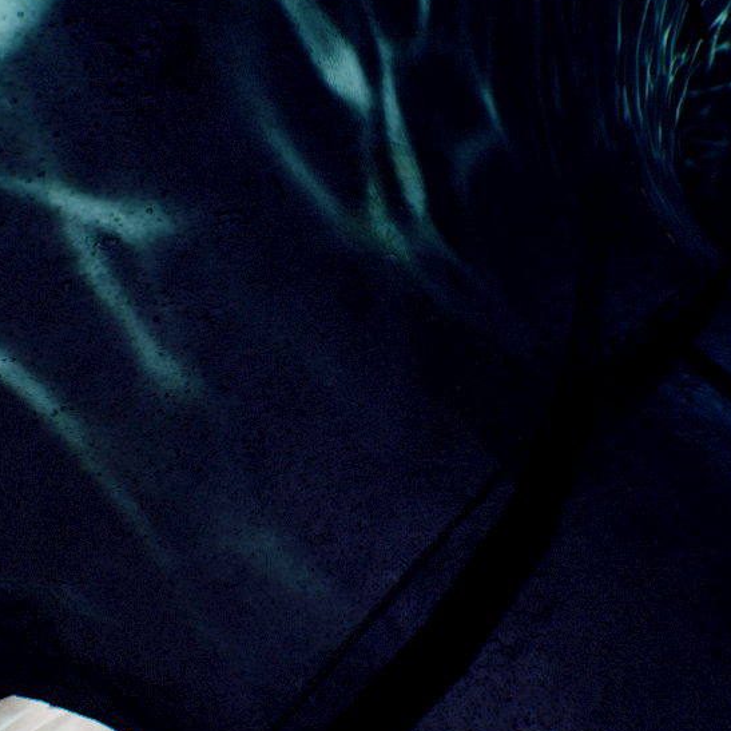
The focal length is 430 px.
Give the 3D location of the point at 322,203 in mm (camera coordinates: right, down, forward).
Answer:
(-118, -435, 1179)

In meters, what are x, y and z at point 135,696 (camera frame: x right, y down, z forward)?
(-0.65, 0.94, 1.16)

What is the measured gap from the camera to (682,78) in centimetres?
518

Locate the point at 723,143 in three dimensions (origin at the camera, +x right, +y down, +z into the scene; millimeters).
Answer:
(4906, -3027, 6124)

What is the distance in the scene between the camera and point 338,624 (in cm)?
101

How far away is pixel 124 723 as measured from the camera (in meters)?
1.31

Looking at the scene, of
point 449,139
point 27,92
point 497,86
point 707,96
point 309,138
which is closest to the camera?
point 27,92

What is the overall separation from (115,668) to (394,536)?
85cm

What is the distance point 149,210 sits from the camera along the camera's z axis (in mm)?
1013

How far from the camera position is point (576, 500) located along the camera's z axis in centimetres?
111

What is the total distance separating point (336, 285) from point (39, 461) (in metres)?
0.84

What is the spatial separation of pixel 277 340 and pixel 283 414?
192 mm

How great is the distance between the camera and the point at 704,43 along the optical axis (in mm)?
5217

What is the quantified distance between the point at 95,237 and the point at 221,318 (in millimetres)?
321

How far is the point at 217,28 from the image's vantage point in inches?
42.0

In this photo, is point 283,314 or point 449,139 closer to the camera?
point 283,314

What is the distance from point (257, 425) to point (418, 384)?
0.44 meters

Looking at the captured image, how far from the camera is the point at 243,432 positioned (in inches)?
41.3

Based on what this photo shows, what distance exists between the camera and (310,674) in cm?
100

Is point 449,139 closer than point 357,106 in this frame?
No

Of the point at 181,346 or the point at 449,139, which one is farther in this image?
the point at 449,139

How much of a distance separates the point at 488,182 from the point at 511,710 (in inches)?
62.2

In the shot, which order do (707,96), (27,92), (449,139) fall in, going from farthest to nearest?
(707,96), (449,139), (27,92)
